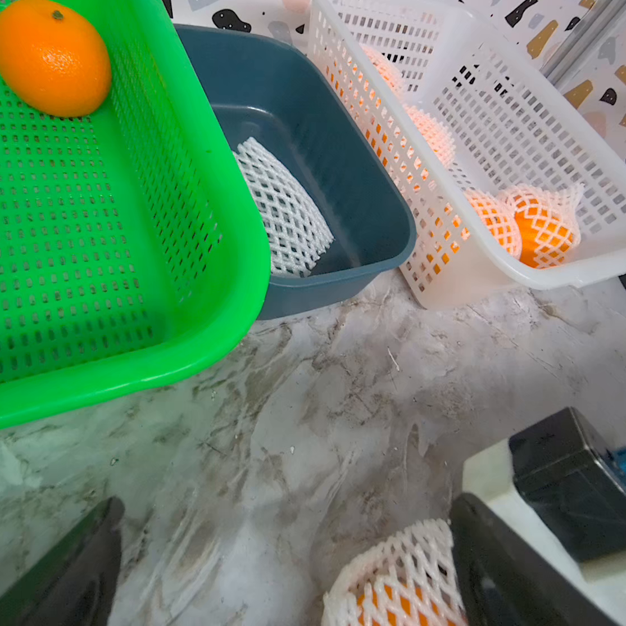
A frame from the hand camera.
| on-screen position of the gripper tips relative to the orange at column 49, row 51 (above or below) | Below |
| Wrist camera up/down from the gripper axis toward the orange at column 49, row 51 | Up |
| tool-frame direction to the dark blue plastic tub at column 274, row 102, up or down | Up |
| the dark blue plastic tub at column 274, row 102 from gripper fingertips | 36.2 cm |
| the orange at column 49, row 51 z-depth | 25.6 cm |
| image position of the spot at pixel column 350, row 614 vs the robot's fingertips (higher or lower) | Lower |
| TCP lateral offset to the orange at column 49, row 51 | Left 15.9 cm |
